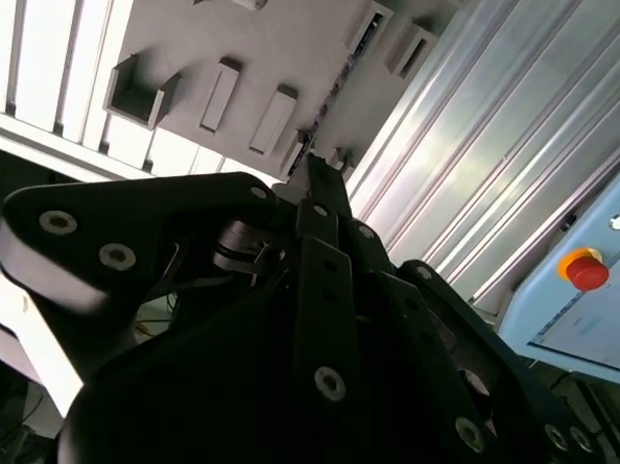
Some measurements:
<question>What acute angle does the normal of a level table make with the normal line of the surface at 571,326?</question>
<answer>about 4°</answer>
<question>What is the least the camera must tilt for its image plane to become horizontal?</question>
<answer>about 35°</answer>
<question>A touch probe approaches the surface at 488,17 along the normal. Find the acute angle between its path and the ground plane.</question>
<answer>about 90°</answer>
